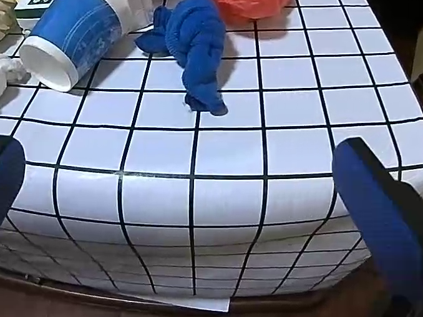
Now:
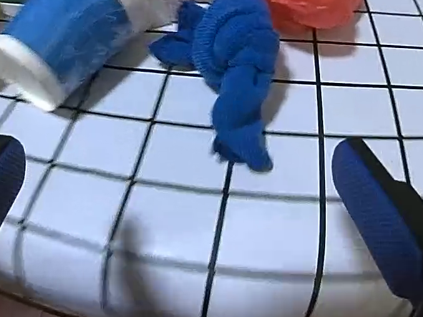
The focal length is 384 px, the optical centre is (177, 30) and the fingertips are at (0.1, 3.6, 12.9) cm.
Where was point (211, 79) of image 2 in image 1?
[180, 59]
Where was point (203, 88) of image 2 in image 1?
[175, 67]
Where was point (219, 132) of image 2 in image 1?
[188, 91]
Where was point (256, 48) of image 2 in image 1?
[207, 32]
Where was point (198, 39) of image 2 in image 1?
[169, 31]
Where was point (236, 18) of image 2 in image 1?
[193, 13]
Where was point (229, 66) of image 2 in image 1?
[190, 46]
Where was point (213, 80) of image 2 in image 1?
[181, 59]
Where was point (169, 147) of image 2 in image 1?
[155, 105]
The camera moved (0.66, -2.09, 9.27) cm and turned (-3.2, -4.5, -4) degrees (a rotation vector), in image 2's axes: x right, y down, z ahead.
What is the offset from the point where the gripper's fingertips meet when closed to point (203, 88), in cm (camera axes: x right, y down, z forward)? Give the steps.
Same point in image 1: (175, 67)
Lens distortion: small
With the camera's turn undone = (175, 67) rotated by (3.2, 4.5, 4) degrees = (203, 46)
Parallax in y = 46 - 88 = -42 px
Pixels from centre = 46 - 30 = 16 px
Depth = (focal length * move down - pixels from centre * move ahead) / parallax = (384 * (-2.09) - 16 * 9.27) / (-42) = (-802.56 - 148.32) / (-42) = -950.88 / (-42) = 22.6 cm
Right of the camera = (x - centre x) * depth / focal length = (203 - 177) * 22.6 / 384 = 1.5 cm
Down from the camera = (y - centre y) * depth / focal length = (88 - 30) * 22.6 / 384 = 3.4 cm
From the fingertips = (right, down, depth) - fingertips = (1.5, 3.4, 22.6) - (0.1, 3.6, 12.9) = (1.4, -0.2, 9.7) cm
Between the fingers? no
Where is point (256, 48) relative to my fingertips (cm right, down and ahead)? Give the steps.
Same point in image 1: (207, 32)
Lens distortion: small
With the camera's turn undone = (207, 32) rotated by (3.2, 4.5, 4) degrees = (238, 14)
Parallax in y = 14 - 48 = -34 px
Pixels from centre = 14 - 30 = -16 px
Depth = (focal length * move down - pixels from centre * move ahead) / parallax = (384 * (-2.09) - (-16) * 9.27) / (-34) = (-802.56 - (-148.32)) / (-34) = -654.24 / (-34) = 19.2 cm
Right of the camera = (x - centre x) * depth / focal length = (256 - 177) * 19.2 / 384 = 3.9 cm
Down from the camera = (y - centre y) * depth / focal length = (48 - 30) * 19.2 / 384 = 0.9 cm
From the fingertips = (right, down, depth) - fingertips = (3.9, 0.9, 19.2) - (0.1, 3.6, 12.9) = (3.8, -2.7, 6.3) cm
Between the fingers? no
